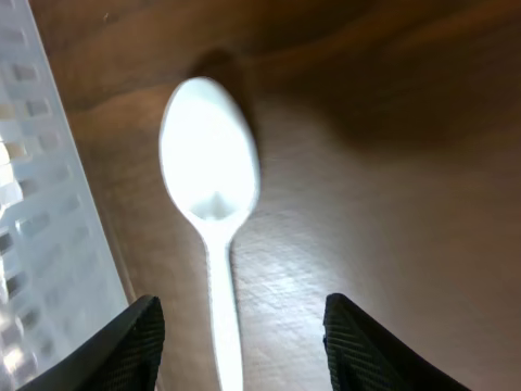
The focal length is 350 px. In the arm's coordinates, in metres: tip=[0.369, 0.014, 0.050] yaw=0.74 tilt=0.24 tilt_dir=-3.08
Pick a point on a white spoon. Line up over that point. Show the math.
White spoon: pixel (208, 155)
Going straight down, the gripper lands at: (264, 235)
Error right in the image ≈ -0.022 m
Error up in the image ≈ 0.035 m
Image right, in the arm's axes = (cos(yaw), sin(yaw)) = (cos(0.74), sin(0.74)) = (0.738, 0.674)
Image up, in the arm's axes = (-sin(yaw), cos(yaw)) = (-0.674, 0.738)
Move = error right × image right + error up × image up = -0.022 × (0.738, 0.674) + 0.035 × (-0.674, 0.738) = (-0.040, 0.011) m
Goal = tip + move = (0.369, 0.014) + (-0.040, 0.011) = (0.329, 0.025) m
Distance to move = √((-0.040)² + 0.011²) = 0.041 m
Already lined up (within 0.02 m)? 0.041 ≥ 0.02, so no
